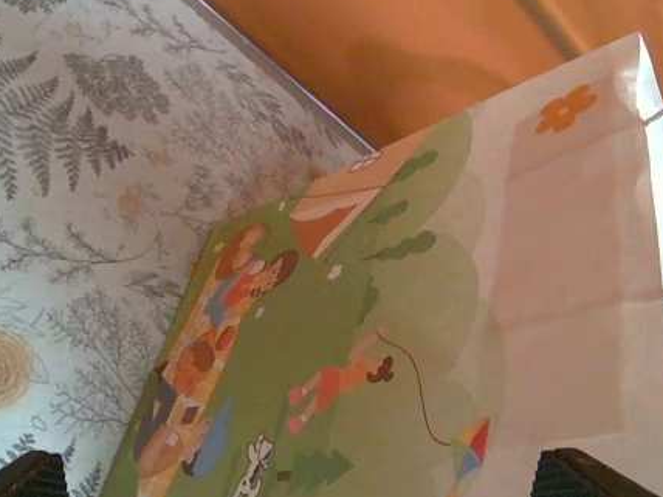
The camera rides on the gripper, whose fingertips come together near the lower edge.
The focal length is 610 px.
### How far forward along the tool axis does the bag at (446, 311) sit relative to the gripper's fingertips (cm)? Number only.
10.8

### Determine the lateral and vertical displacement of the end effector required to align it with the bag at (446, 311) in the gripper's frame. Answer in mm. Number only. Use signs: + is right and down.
(51, 32)

